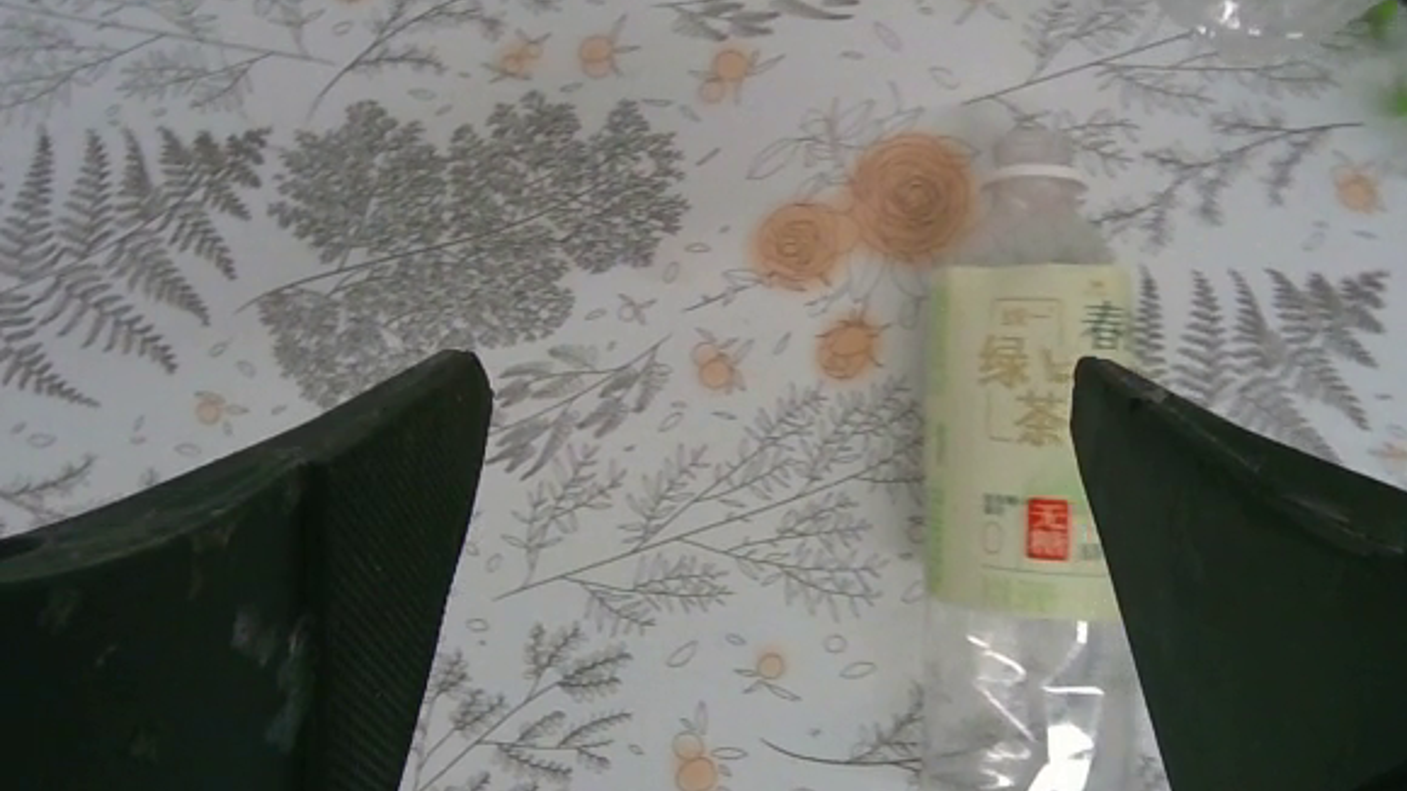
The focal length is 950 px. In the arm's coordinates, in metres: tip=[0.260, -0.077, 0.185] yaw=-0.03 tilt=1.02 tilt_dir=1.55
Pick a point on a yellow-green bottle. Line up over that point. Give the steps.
Yellow-green bottle: at (1024, 447)
Going straight down, the gripper lands at: (784, 388)
Offset right in the picture ≈ 0.068 m
Offset up in the picture ≈ -0.016 m
Picture right, in the arm's axes = (cos(yaw), sin(yaw)) = (cos(-0.03), sin(-0.03)) = (1.000, -0.030)
Picture up, in the arm's axes = (-sin(yaw), cos(yaw)) = (0.030, 1.000)
Move = offset right * picture right + offset up * picture up = 0.068 * (1.000, -0.030) + (-0.016) * (0.030, 1.000) = (0.068, -0.018) m
Target = tip + move = (0.260, -0.077) + (0.068, -0.018) = (0.328, -0.095) m
Length of the move = sqrt(0.068^2 + (-0.018)^2) = 0.070 m
Already lined up (within 0.02 m)? 0.070 >= 0.02, so no
